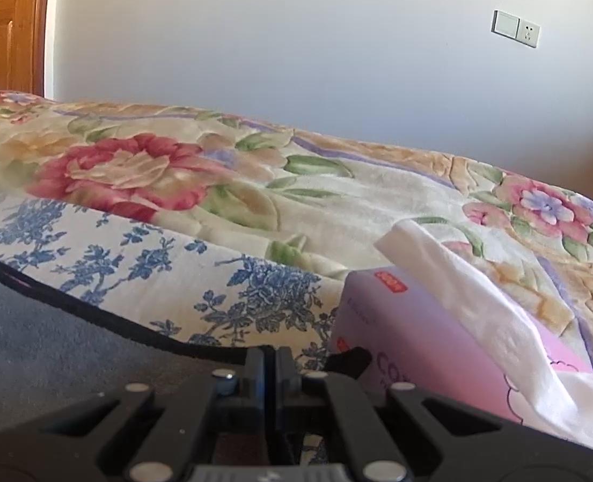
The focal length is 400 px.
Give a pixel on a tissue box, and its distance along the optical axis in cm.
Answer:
[434, 346], 14.9 cm

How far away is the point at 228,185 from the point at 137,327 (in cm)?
28.8

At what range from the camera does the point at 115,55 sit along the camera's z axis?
4.676 feet

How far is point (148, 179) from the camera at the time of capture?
457 mm

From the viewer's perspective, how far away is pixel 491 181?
0.592 m

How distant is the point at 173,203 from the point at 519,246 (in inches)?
16.59

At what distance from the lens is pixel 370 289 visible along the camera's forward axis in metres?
0.186

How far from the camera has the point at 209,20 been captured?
4.252 feet

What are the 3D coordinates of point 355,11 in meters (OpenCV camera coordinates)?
(0.210, -0.782, 1.180)

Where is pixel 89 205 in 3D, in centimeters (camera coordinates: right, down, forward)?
(-20.9, -3.9, 36.4)

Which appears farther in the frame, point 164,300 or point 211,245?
point 211,245

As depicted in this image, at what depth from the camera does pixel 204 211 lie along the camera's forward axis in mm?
403

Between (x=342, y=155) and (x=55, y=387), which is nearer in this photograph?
(x=55, y=387)

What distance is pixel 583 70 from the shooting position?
103.6 centimetres

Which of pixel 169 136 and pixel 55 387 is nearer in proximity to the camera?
pixel 55 387

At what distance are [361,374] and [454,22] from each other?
4.346ft

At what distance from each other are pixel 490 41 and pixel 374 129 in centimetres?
53.7

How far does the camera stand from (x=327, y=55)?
1.273 meters
